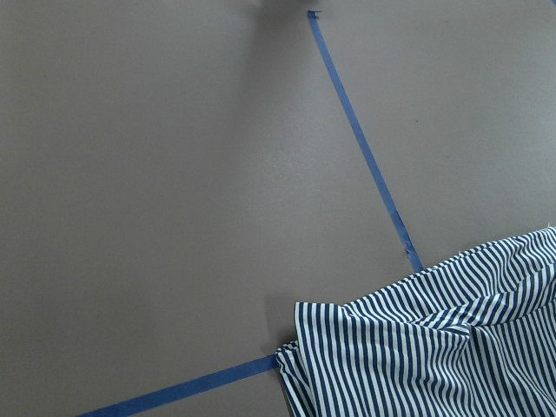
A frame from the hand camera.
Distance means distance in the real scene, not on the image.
| distance between pixel (315, 63) and pixel (11, 188) | 30.7 centimeters. |
| direct distance pixel (334, 81)–pixel (298, 143) | 9.3 centimeters. |
| viewer distance to pixel (298, 143) | 38.5 centimeters. |
| pixel (194, 20) distance from viewpoint | 41.7 centimeters. |
| camera range to pixel (37, 241) | 29.9 centimeters. |
| pixel (266, 99) distance from lens | 39.7 centimeters. |
| depth at pixel (334, 81) | 42.7 centimeters. |
| less depth (pixel (315, 63) vs pixel (11, 188)) | Pixel (11, 188). |
